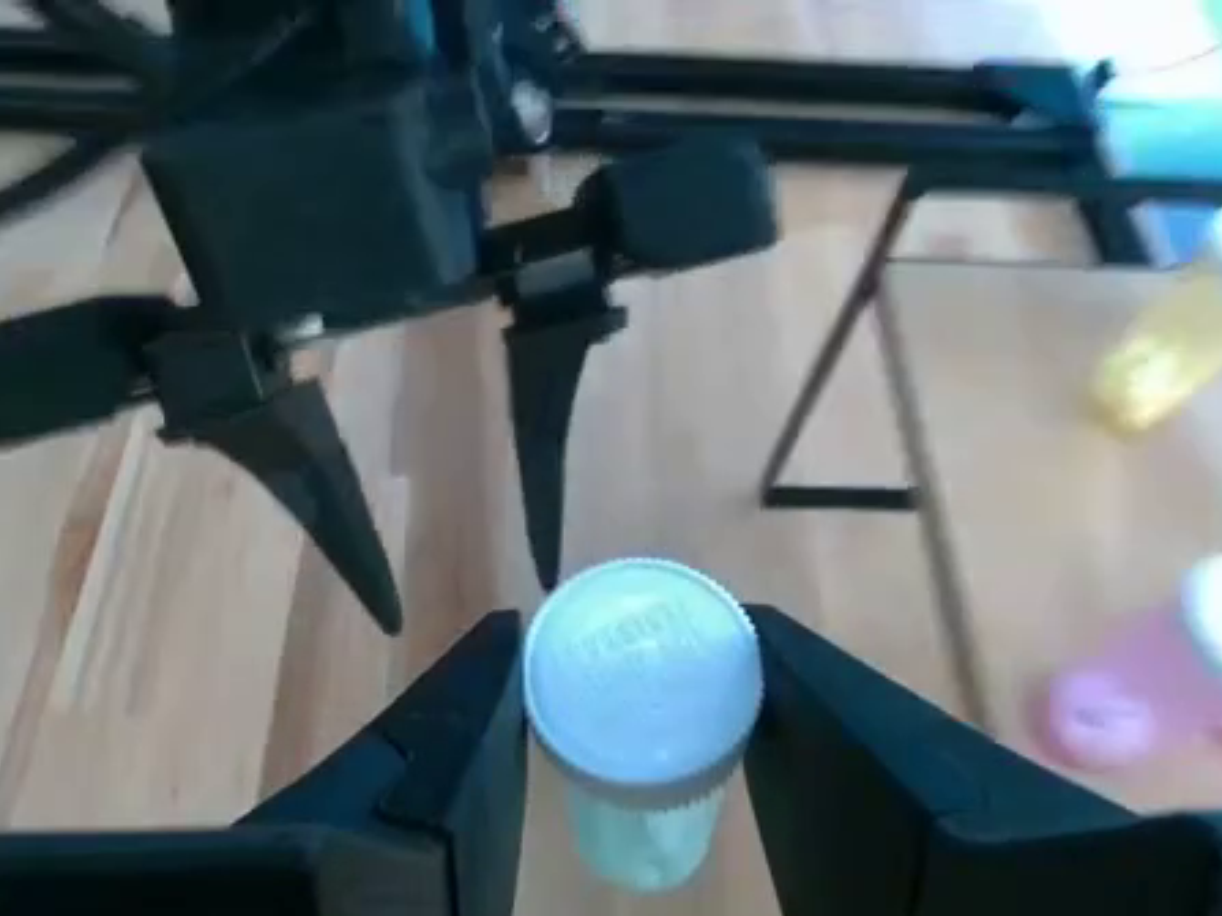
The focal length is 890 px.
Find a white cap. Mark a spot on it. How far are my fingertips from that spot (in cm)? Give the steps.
Where the fingertips would meet: pixel (639, 643), depth ~ 10.9 cm
White cap: pixel (641, 646), depth ~ 9.8 cm
Ahead = object depth - fingertip depth = 9.8 - 10.9 = -1.1 cm
Right of the fingertips ~ -0.1 cm
Down from the fingertips ~ -0.2 cm
Total distance = sqrt(ahead**2 + right**2 + down**2) = sqrt((-1.1)**2 + (-0.1)**2 + (-0.2)**2) = 1.1 cm
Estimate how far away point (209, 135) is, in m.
0.166
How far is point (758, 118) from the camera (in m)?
0.517
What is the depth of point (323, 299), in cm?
18.1
